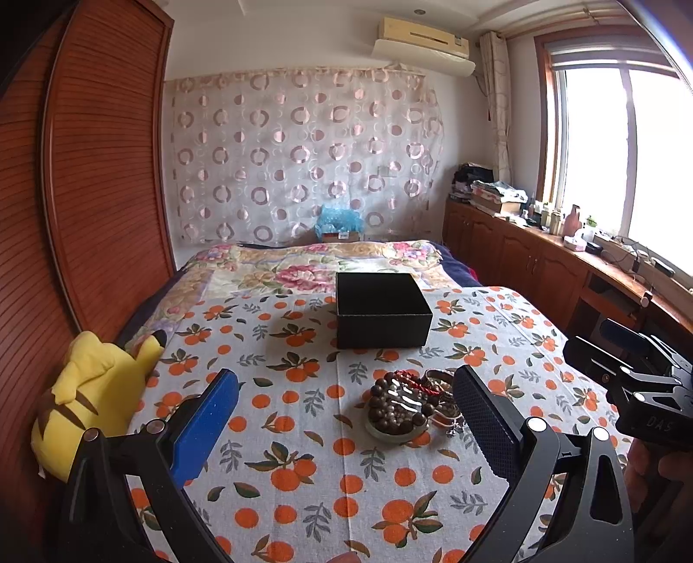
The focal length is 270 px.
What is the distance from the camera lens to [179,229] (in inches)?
75.56

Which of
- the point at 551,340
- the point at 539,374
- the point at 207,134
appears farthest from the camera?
the point at 207,134

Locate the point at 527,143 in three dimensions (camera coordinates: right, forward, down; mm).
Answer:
(1442, 1494, -1199)

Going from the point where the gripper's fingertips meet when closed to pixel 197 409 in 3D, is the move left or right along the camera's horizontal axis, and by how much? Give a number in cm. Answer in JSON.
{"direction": "left", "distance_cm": 5.1}

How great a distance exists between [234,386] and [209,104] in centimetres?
230.6

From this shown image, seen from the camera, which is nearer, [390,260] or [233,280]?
[233,280]

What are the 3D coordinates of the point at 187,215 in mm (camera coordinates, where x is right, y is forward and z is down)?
(-1331, 1886, -665)

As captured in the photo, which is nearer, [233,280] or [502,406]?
[502,406]

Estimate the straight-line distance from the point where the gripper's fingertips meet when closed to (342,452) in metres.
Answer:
0.15

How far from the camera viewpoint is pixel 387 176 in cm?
202.9

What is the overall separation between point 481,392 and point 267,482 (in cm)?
21.0

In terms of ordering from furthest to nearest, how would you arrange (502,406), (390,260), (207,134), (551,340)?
(207,134), (390,260), (551,340), (502,406)

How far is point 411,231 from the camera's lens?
7.429ft

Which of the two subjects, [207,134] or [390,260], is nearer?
[390,260]

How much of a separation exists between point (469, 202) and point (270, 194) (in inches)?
63.48

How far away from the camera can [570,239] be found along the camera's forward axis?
1.05m

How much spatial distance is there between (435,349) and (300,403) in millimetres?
203

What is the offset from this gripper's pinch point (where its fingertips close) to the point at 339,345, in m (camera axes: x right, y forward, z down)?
(-0.008, 0.226, 0.034)

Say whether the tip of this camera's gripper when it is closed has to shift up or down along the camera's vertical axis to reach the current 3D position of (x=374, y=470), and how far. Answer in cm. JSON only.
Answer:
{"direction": "down", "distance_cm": 12.9}

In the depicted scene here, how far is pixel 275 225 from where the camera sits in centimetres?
208.7

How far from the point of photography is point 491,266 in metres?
1.71

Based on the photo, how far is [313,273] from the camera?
1.25 meters

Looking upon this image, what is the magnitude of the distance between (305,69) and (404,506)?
7.794 ft

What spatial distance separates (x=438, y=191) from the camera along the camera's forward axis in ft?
7.04

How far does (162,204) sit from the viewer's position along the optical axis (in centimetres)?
102.2

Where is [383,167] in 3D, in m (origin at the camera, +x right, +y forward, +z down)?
(0.305, 1.991, -1.035)

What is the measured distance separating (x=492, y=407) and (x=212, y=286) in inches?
45.13
